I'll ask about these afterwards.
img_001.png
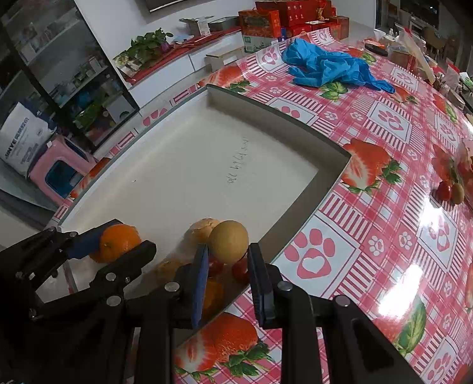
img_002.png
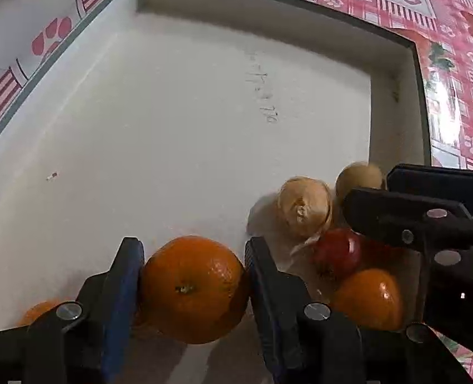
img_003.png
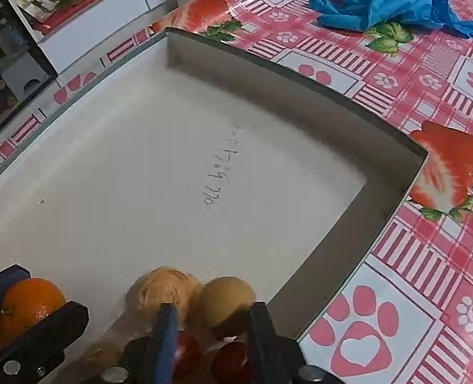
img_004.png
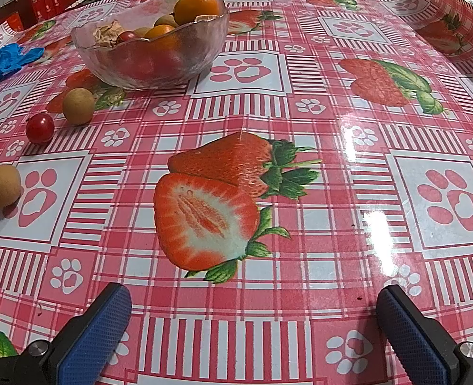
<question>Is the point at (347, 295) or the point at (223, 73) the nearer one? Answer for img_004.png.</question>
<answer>The point at (347, 295).</answer>
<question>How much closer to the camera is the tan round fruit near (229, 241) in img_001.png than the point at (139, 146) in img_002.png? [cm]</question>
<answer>6.8 centimetres.</answer>
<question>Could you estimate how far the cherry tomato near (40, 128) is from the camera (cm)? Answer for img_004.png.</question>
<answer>16.8 centimetres.</answer>
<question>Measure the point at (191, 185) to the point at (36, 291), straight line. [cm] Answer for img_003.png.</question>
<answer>10.3 centimetres.</answer>
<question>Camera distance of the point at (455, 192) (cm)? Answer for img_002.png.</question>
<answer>12.3 centimetres.</answer>
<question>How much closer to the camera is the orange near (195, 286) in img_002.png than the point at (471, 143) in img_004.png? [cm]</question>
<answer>6.8 centimetres.</answer>
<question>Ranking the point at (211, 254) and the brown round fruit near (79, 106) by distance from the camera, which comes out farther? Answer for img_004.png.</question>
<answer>The brown round fruit near (79, 106).</answer>
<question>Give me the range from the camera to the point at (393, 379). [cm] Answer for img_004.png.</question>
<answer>8.5 centimetres.</answer>
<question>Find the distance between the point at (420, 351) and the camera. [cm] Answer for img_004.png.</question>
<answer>6.7 centimetres.</answer>
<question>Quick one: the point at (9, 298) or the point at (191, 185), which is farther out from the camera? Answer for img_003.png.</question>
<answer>The point at (191, 185).</answer>
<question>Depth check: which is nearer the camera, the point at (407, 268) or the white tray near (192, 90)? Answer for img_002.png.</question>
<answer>The point at (407, 268).</answer>
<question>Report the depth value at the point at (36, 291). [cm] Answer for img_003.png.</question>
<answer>12.3 centimetres.</answer>
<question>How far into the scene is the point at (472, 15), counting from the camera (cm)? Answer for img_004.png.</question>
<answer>21.5 centimetres.</answer>
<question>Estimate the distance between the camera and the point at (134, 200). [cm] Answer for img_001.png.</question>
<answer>20.9 centimetres.</answer>
